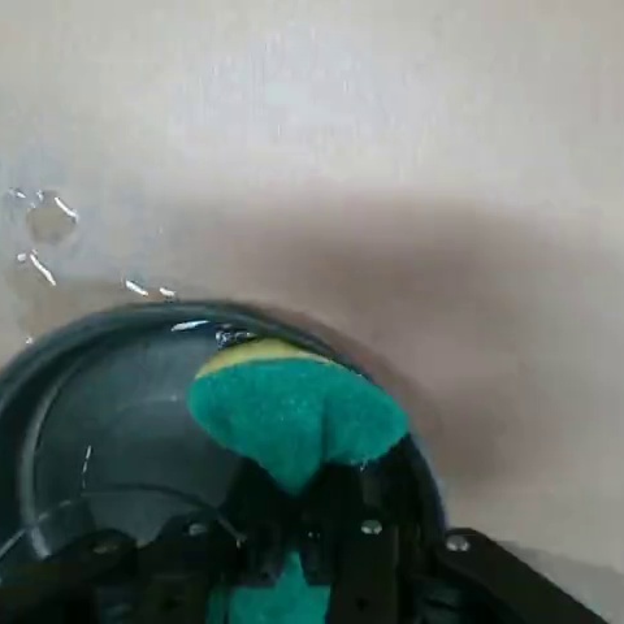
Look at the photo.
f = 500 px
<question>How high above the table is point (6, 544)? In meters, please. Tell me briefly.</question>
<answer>Measured up from the table, point (6, 544) is at 0.017 metres.</answer>
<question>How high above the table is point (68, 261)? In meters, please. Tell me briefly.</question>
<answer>Point (68, 261) is 0.000 metres above the table.</answer>
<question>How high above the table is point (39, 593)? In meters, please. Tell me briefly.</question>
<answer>Relative to the table, the height of point (39, 593) is 0.097 metres.</answer>
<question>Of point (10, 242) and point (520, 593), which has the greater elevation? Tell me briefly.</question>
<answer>Of point (10, 242) and point (520, 593), point (520, 593) is higher.</answer>
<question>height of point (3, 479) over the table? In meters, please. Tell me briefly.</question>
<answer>Point (3, 479) is 0.015 metres above the table.</answer>
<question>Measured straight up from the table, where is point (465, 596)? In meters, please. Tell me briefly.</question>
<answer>Measured up from the table, point (465, 596) is at 0.086 metres.</answer>
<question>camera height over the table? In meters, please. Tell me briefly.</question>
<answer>The lens's height over the table is 0.165 metres.</answer>
